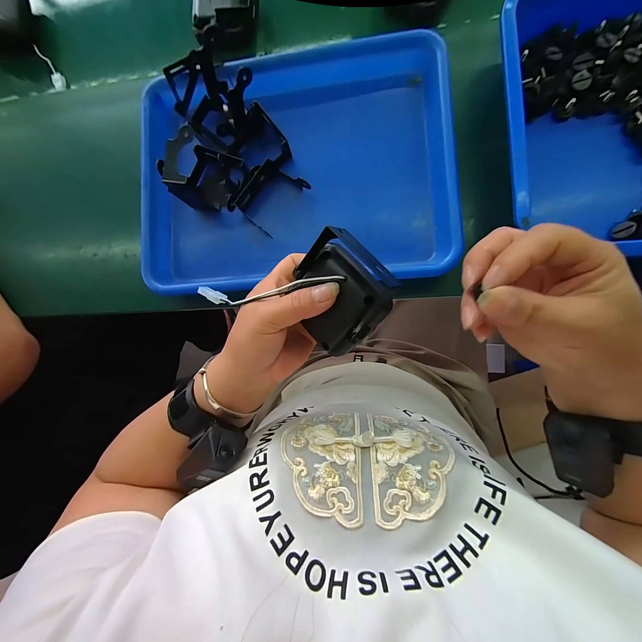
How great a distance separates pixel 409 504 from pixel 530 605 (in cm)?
7.0

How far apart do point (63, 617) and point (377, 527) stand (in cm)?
17.1

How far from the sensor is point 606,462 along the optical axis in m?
0.19

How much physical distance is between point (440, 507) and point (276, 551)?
107mm

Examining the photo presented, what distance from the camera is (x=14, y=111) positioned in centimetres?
37.0

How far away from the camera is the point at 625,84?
25.4 cm

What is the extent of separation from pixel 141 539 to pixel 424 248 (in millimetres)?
321

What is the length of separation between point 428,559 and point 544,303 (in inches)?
6.56

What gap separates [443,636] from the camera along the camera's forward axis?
13.1cm

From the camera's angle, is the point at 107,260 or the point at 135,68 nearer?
the point at 107,260

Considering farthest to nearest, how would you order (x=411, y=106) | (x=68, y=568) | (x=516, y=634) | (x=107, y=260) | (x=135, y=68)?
(x=135, y=68), (x=107, y=260), (x=411, y=106), (x=68, y=568), (x=516, y=634)

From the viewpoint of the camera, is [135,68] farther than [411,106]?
Yes

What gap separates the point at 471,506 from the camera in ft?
0.59

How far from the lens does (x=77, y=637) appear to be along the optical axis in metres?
0.13

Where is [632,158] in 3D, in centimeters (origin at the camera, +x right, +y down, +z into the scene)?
(30.1, -15.7, 26.5)

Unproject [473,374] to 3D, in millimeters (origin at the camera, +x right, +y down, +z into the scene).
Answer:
(242, 85, 434)

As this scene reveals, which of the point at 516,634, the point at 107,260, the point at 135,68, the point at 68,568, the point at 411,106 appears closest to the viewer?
the point at 516,634

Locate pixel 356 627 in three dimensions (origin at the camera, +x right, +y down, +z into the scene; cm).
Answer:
(1.8, 15.3, 13.6)

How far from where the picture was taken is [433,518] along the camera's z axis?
7.09 inches

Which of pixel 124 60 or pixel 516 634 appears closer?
pixel 516 634

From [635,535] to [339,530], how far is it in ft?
0.84

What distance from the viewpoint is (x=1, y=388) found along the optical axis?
0.31 metres

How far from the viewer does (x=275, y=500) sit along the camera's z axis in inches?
7.19
